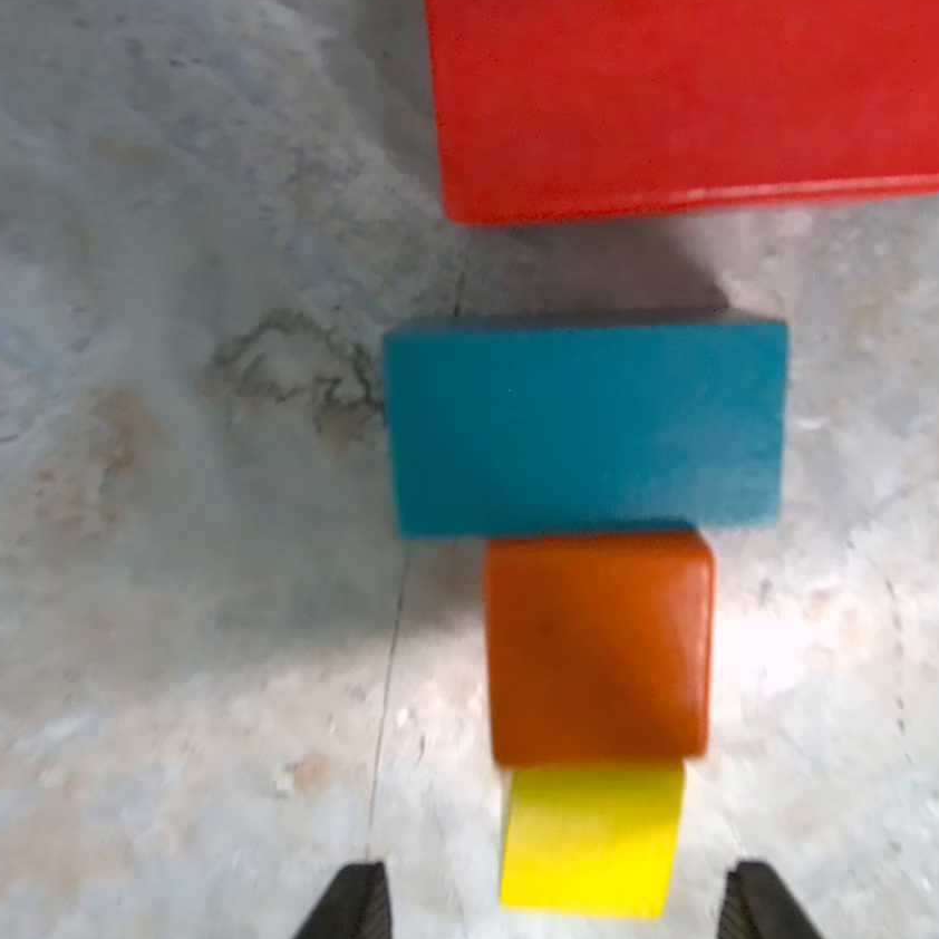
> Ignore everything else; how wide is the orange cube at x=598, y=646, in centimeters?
3 centimeters
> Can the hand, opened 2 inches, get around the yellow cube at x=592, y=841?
Yep
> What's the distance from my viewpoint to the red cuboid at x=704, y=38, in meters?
0.08 meters
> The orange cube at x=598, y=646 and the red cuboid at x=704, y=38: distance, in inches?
3 inches
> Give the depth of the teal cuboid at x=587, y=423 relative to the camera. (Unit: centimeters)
9 centimeters
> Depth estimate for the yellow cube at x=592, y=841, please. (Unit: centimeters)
11 centimeters
